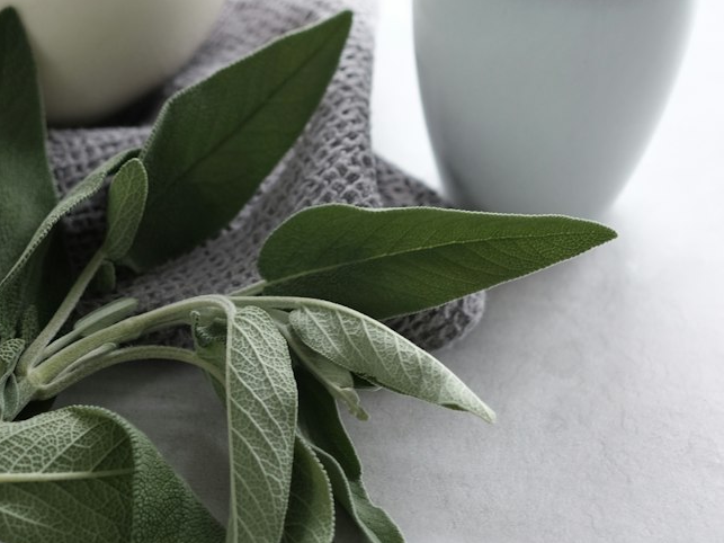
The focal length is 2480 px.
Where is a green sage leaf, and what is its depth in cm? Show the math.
Pixel: (413, 252)
Edge pixels: (258, 263), (613, 236)
Apparent size = sqrt((613 - 258)**2 + (263 - 236)**2) = 356 px
Real size ~ 9.1 cm
Depth = focal length * real size / apparent size = 2480 * 9.1 / 356 = 63.4 cm
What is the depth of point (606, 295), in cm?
73.0
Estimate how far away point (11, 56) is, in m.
0.685
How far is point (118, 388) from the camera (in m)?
0.681
